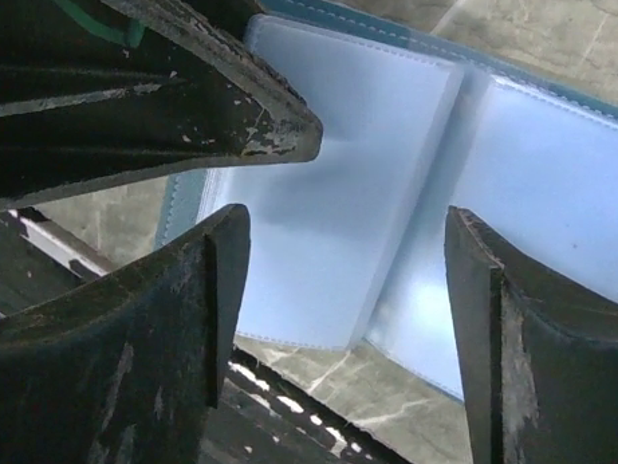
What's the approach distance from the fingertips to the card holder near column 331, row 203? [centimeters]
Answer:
1.1 cm
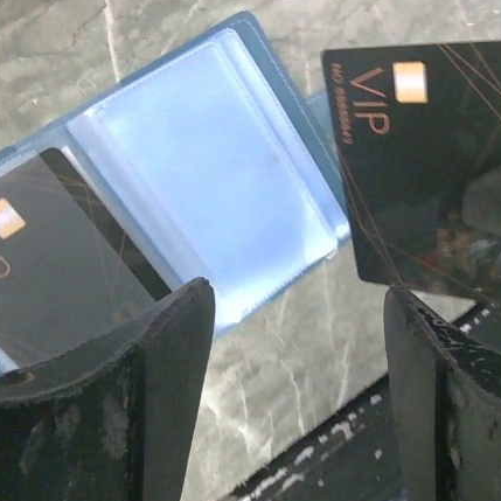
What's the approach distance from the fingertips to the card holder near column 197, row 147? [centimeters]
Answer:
6.7 cm
